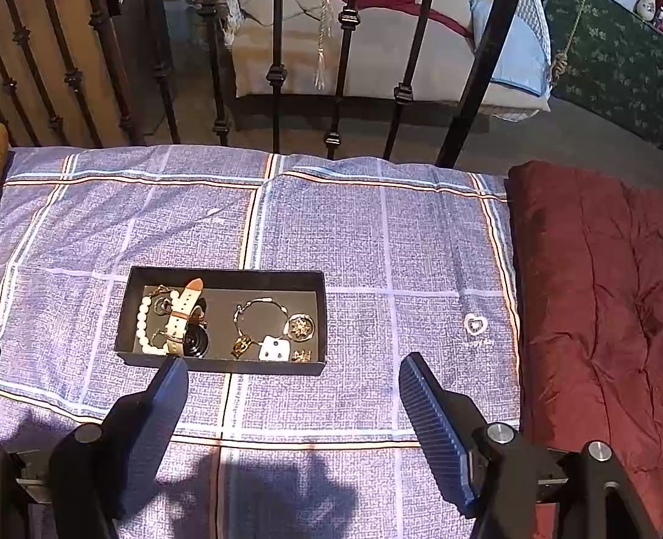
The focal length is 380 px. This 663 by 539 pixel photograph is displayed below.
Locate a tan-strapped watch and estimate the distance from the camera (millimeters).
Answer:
(183, 306), 317 millimeters

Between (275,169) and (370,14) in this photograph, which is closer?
(275,169)

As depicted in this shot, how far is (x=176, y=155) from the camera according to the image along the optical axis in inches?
19.07

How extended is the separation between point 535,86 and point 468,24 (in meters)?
0.378

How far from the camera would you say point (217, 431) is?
31.5cm

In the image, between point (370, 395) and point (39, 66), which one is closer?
point (370, 395)

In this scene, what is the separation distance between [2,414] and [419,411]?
1.371 ft

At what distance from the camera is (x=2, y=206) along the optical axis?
15.76 inches

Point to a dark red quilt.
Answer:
(609,328)

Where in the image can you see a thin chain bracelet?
[259, 313]

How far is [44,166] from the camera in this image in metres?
0.433

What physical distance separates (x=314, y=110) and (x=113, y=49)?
863mm

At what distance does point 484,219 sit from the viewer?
47.4 cm

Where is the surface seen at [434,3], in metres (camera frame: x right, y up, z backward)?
(0.412, 0.974, -1.098)

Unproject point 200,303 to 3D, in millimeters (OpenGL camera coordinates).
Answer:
(-139, -37, -380)

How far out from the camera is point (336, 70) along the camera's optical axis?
1.007 m

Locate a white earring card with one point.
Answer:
(274, 351)

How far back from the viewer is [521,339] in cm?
39.0

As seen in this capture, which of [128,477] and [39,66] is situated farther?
[39,66]

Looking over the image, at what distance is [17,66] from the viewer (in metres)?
0.535

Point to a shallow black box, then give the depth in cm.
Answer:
(226, 277), 37.0 cm

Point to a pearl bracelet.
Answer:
(142,323)

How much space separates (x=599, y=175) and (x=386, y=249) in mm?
352
